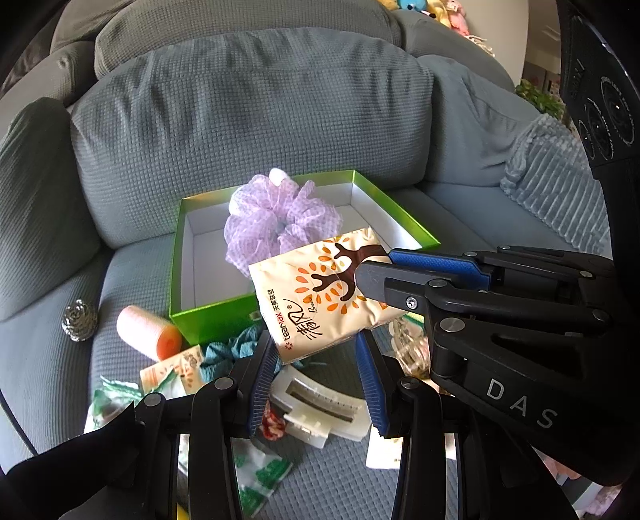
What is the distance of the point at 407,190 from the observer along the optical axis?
495mm

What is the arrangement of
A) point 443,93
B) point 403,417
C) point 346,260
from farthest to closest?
1. point 443,93
2. point 346,260
3. point 403,417

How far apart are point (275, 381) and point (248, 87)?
35.9cm

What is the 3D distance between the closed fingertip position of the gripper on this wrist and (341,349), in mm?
108

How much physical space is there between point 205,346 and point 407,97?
0.489 m

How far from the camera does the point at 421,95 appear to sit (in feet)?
1.131

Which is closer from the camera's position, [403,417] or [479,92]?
[403,417]

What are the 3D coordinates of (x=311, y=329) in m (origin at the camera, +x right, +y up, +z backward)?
(-0.003, -0.025, -0.107)

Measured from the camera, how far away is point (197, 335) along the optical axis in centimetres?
19.4

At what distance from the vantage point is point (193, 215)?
0.319 m

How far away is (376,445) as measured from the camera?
0.145 metres

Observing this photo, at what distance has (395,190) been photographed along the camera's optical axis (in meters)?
0.482

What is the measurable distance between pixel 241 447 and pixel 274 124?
36.5cm

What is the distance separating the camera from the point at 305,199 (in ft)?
0.758

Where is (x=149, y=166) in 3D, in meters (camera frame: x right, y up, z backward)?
(-0.220, 0.139, -0.244)

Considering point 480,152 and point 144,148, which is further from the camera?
point 480,152

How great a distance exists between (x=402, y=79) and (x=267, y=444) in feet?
1.795

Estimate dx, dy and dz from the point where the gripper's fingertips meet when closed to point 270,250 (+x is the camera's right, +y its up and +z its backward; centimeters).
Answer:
(-4.2, 5.5, -8.4)

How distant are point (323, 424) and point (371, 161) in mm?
380

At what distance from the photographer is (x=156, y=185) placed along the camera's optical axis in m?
0.263

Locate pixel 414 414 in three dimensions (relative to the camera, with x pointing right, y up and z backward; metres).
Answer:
(0.029, -0.042, -0.060)

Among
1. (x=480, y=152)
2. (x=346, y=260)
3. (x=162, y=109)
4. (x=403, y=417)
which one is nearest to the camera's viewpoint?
(x=403, y=417)

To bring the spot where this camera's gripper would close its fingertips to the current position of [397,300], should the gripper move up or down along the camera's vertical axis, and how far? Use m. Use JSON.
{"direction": "up", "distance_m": 0.023}

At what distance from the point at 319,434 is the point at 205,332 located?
12.7 cm

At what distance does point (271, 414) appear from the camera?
161 millimetres

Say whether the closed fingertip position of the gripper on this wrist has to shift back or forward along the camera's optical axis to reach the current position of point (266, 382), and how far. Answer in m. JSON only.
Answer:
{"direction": "back", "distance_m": 0.042}

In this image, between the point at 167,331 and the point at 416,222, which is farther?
the point at 416,222
